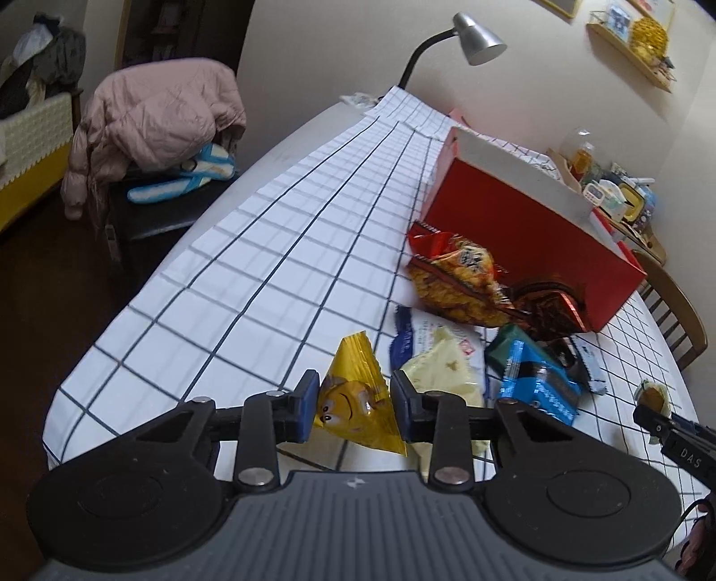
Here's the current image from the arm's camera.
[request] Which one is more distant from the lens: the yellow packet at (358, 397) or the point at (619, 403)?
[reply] The point at (619, 403).
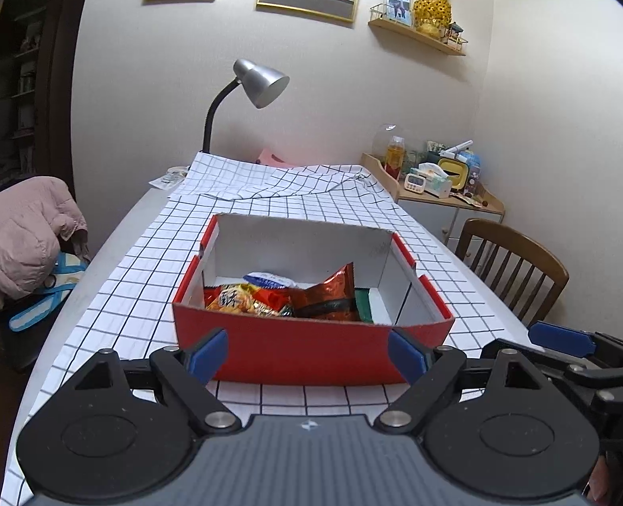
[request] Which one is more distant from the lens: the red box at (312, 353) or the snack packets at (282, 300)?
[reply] The snack packets.
